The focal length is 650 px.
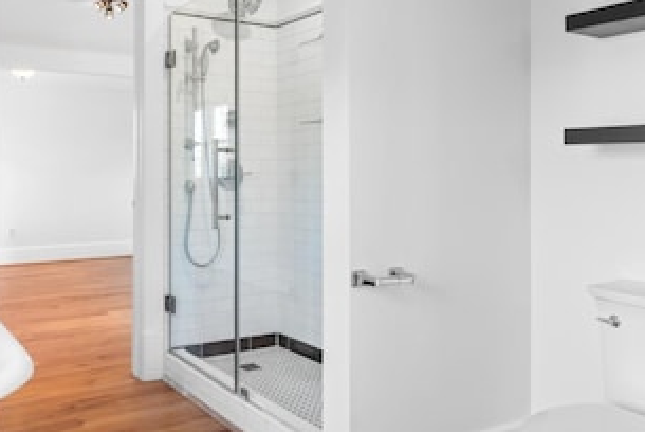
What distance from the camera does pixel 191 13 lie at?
3296 mm

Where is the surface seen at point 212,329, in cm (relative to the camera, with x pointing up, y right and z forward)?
(-57, -57, 333)

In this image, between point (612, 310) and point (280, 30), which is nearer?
point (612, 310)

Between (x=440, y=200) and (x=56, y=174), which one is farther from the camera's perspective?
(x=56, y=174)

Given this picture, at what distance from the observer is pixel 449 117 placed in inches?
91.0

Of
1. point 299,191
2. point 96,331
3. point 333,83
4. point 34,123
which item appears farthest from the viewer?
point 34,123

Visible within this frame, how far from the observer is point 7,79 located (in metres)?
6.88

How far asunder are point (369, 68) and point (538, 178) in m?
0.87

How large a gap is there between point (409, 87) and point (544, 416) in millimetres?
1033

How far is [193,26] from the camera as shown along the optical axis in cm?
329

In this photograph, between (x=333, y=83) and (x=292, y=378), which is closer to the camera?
(x=333, y=83)

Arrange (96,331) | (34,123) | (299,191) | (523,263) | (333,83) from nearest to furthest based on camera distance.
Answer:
1. (333,83)
2. (523,263)
3. (299,191)
4. (96,331)
5. (34,123)

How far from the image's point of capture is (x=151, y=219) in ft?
10.9

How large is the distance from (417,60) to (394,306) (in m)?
0.81

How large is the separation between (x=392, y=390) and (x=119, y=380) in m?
1.74

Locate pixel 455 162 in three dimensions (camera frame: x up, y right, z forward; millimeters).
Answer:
(195, 444, 2345)

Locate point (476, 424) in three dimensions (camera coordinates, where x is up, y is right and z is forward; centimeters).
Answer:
(-72, 52, 248)

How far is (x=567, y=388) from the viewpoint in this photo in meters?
2.56

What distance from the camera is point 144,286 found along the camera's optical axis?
3.35 meters

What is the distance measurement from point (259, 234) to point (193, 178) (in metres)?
0.47

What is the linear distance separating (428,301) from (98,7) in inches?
149

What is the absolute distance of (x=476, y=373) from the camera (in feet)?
8.09

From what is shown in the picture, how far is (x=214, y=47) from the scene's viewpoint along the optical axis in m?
3.22
